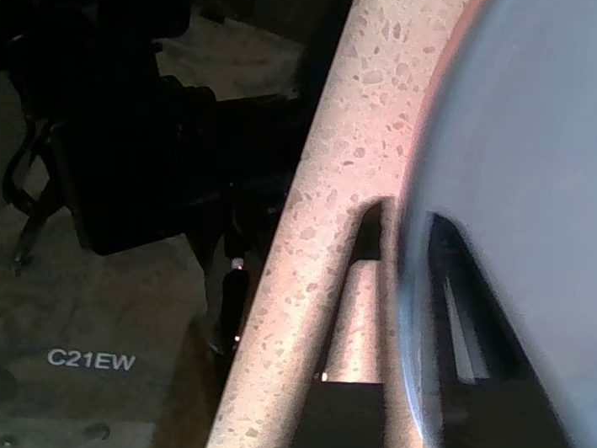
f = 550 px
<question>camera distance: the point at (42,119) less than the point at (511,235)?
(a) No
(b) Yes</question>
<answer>(b) Yes</answer>
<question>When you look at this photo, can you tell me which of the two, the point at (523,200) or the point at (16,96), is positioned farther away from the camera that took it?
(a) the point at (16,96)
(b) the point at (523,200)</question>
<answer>(b) the point at (523,200)</answer>
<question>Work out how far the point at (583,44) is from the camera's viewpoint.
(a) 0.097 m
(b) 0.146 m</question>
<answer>(b) 0.146 m</answer>
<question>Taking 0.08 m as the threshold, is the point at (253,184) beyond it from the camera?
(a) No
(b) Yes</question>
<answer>(b) Yes</answer>
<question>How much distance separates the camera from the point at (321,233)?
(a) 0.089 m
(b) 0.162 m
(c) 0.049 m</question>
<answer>(b) 0.162 m</answer>
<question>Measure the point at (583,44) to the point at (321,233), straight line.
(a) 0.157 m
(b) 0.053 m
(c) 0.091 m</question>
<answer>(c) 0.091 m</answer>
